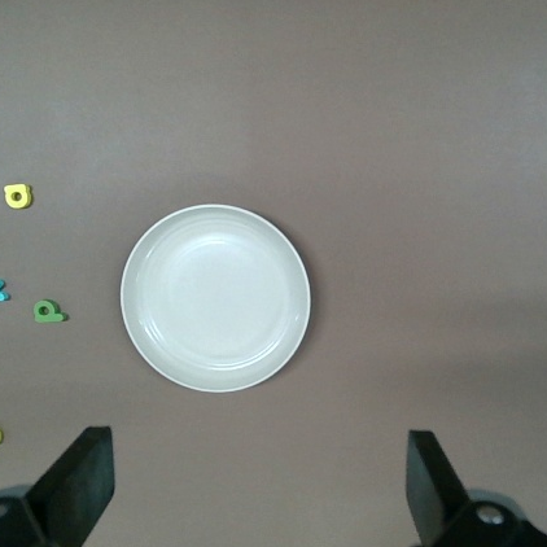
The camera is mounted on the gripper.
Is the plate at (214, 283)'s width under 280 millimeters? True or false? true
